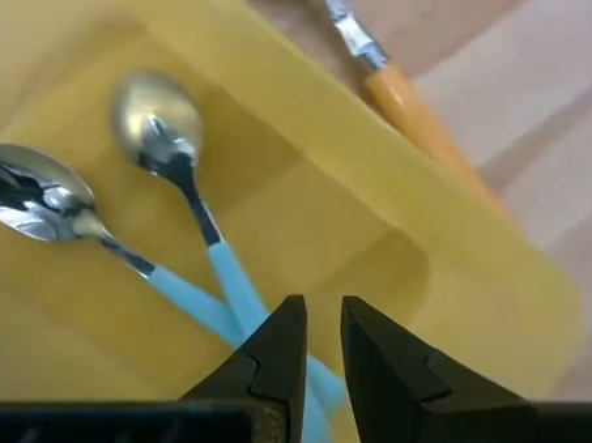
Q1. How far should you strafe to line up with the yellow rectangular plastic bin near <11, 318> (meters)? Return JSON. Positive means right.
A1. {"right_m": -0.116}

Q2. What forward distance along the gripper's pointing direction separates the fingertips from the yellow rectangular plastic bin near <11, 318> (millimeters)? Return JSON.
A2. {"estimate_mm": 45}

